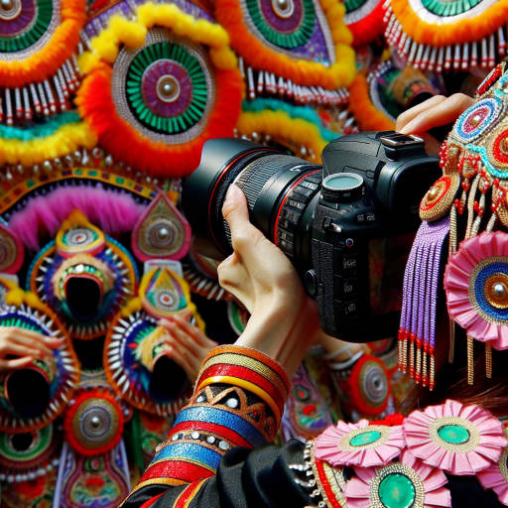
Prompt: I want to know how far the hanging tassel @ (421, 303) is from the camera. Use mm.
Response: Approx. 922 mm.

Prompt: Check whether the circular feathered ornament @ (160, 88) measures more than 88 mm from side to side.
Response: Yes.

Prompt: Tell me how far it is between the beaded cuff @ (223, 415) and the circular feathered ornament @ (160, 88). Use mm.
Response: Approx. 703 mm.

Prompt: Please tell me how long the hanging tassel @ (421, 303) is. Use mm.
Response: Approx. 120 mm.

